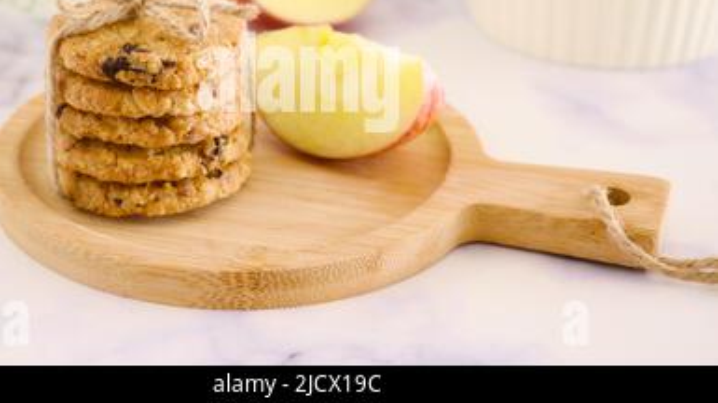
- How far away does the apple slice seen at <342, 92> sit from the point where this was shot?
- 65.4 centimeters
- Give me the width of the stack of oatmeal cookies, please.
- 7.0 centimeters
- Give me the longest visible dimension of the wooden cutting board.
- 21.0 centimeters
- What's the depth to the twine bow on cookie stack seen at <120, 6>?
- 62.8 centimeters
